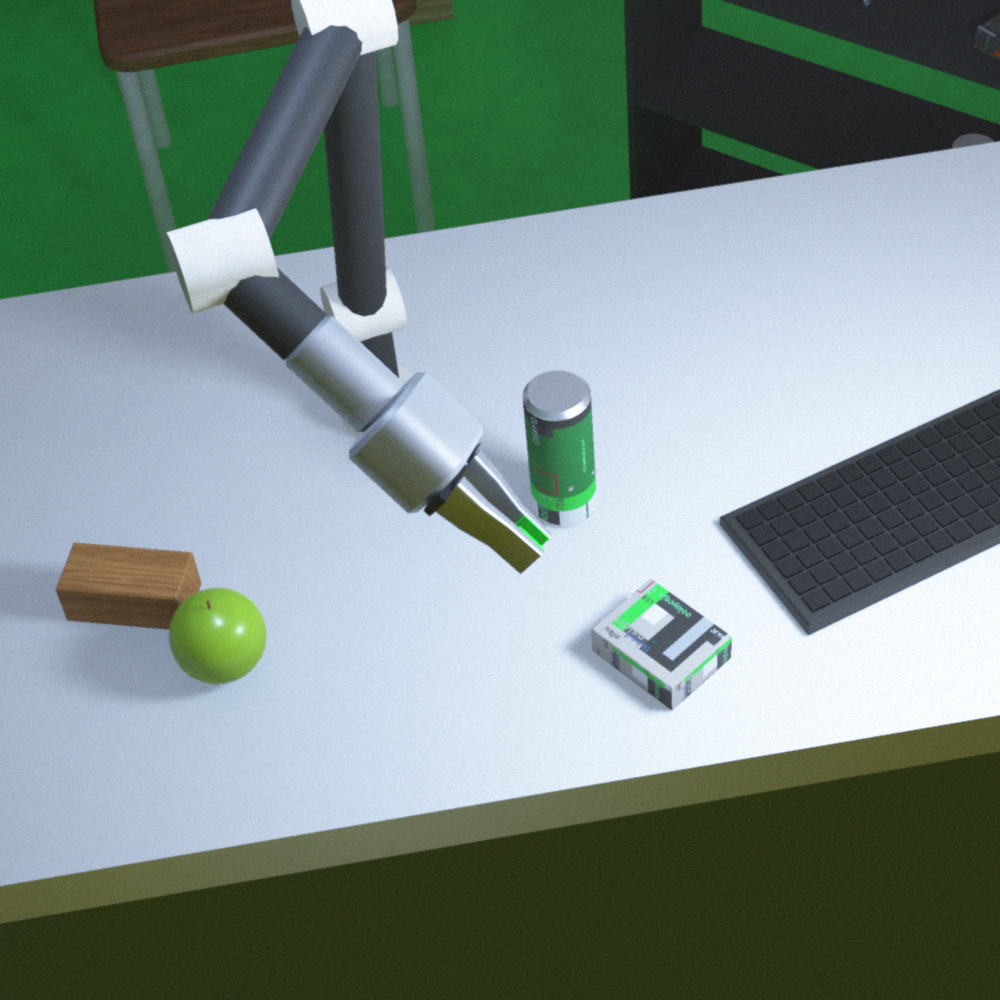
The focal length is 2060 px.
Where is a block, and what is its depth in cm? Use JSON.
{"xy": [126, 585], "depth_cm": 160.9}
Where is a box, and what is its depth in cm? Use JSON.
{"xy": [661, 644], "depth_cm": 155.0}
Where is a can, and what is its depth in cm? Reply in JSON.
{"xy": [560, 447], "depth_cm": 159.5}
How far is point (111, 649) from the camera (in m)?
1.623
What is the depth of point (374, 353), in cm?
168.7
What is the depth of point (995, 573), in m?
1.608
